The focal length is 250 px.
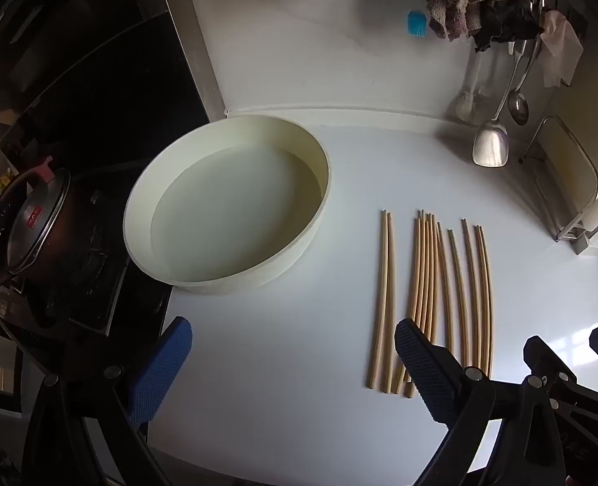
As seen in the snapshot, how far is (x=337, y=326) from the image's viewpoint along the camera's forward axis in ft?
0.910

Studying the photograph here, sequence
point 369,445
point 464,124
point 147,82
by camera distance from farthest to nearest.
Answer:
point 464,124, point 147,82, point 369,445

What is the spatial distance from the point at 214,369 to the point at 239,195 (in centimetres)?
23.8

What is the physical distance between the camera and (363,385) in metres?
0.240

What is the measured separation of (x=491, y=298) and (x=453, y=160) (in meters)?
0.269

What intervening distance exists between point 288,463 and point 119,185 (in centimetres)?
59.2

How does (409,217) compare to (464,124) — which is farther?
(464,124)

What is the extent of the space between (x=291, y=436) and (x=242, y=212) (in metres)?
0.288

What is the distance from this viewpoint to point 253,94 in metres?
0.424

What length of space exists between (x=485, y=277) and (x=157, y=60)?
58.8cm

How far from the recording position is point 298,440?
0.213 metres

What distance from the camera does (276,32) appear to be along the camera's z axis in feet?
1.016

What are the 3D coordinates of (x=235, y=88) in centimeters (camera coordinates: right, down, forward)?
(-12.0, -29.9, 41.2)

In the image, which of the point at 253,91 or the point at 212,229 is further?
the point at 253,91

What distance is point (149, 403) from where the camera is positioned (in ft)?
0.201

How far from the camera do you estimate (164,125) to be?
391mm

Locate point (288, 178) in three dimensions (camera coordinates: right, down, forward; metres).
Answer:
(-0.015, -0.094, 0.362)

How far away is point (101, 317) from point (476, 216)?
0.620m

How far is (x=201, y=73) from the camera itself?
0.335m

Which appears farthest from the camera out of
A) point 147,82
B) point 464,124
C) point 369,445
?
point 464,124

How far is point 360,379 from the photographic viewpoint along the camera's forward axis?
24.4 cm

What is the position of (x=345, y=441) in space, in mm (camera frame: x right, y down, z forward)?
(52, 215, 209)

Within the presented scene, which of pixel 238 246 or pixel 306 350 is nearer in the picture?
pixel 306 350
